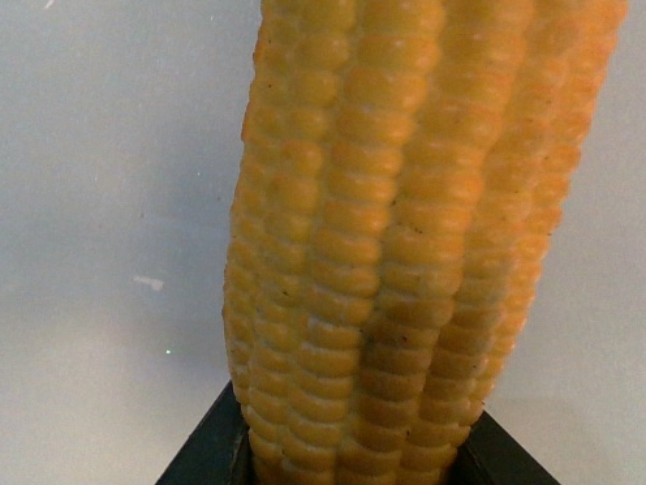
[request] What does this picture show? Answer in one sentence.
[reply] It shows a close view of an ear of corn between dark gripper fingers, against a grey surface.
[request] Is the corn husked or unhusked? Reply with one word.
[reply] Husked
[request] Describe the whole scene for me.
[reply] A yellow-orange ear of corn fills the middle of the view, running from the bottom edge up past the top. Dark gripper parts show on both sides of it at the bottom. Behind it is a plain grey surface with a few small pale marks and specks.
[request] How much more depth does point (130, 4) have than point (560, 192)?
[reply] Approx. 1.9 inches
[request] Guess how far the cob located at (400, 228) is from the lens.
[reply] Approx. 2.4 inches
[request] nearer the camera? point (538, 472) or point (116, 380)
[reply] Point (538, 472)
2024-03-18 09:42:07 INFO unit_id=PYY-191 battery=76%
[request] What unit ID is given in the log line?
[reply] The unit ID is PYY-191.
[request] Which one is farther, camera-wise: point (284, 103) or point (194, 244)?
[reply] Point (194, 244)
